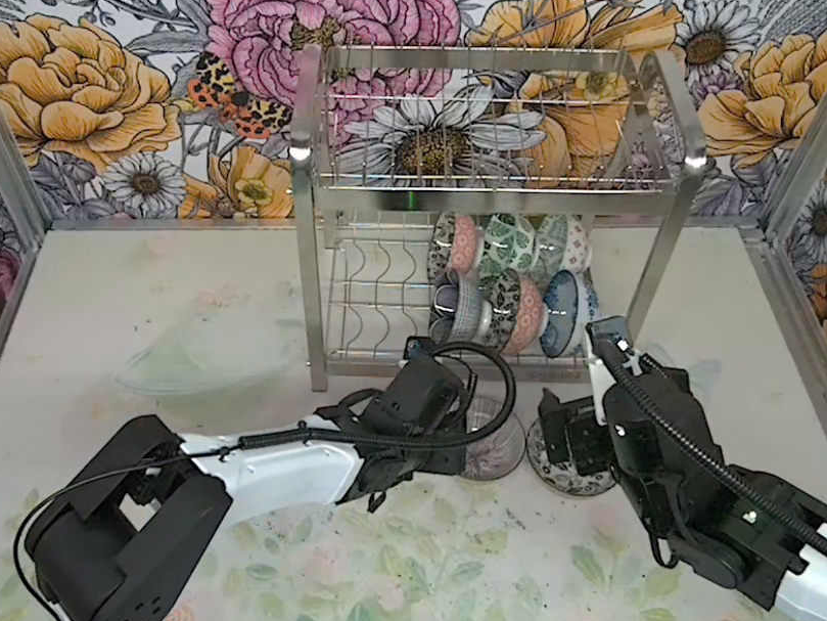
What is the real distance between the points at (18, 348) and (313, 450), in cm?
63.0
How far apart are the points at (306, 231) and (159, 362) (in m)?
0.369
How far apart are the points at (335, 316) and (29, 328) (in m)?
0.431
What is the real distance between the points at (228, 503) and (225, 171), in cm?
77.5
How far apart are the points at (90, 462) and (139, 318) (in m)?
0.615
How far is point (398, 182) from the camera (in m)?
1.210
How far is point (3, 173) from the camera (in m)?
1.152
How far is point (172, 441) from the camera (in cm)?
53.0
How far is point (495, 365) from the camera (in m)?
0.794
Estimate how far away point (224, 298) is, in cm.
113.0
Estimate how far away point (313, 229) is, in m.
0.819
